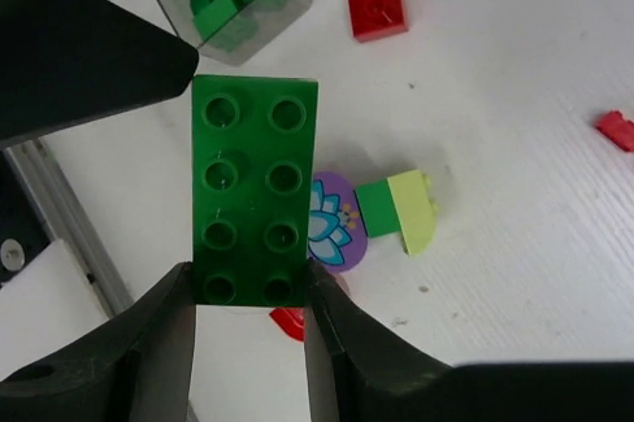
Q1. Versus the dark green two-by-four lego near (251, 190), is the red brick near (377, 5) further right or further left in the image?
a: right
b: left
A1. a

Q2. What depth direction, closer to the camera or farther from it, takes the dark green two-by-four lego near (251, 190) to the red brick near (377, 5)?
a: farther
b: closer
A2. a

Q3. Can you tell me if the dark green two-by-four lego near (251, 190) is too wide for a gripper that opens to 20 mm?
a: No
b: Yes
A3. b

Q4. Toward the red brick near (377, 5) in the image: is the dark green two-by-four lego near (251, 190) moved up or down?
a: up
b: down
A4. a

